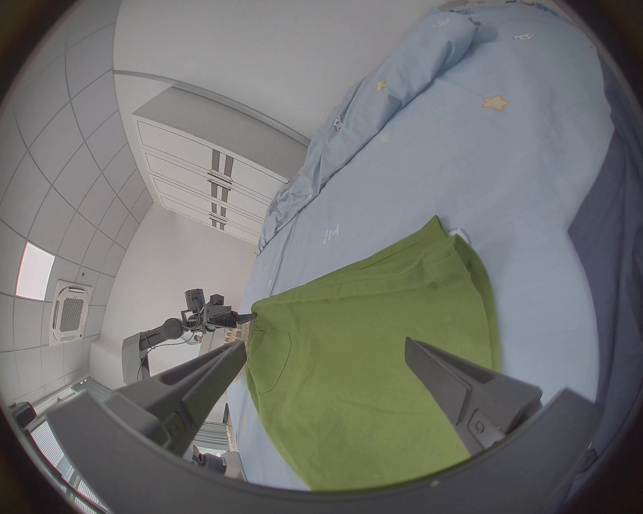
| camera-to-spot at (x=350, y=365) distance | 0.173 meters. |
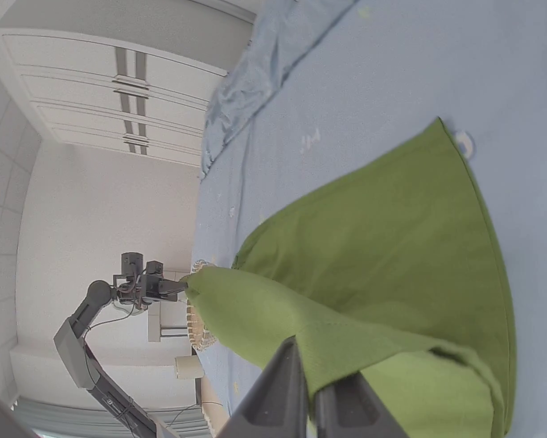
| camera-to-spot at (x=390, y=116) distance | 0.221 meters. |
